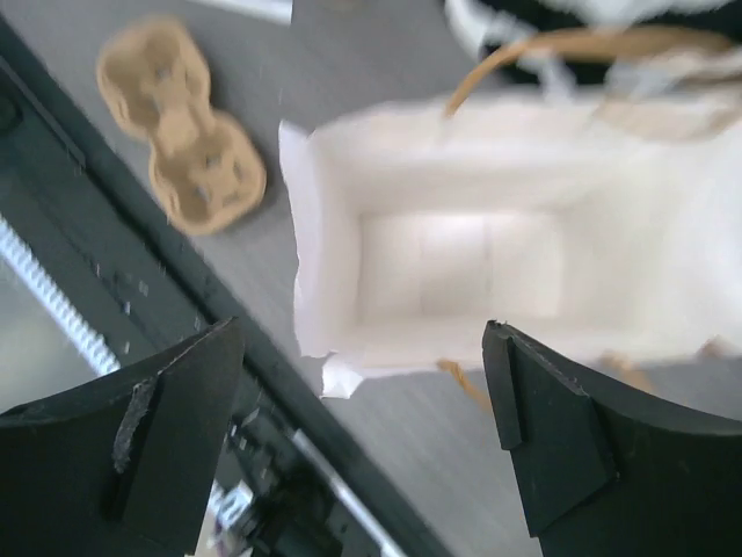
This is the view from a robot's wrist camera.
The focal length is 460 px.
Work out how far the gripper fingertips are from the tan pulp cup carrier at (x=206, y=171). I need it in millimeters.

397 mm

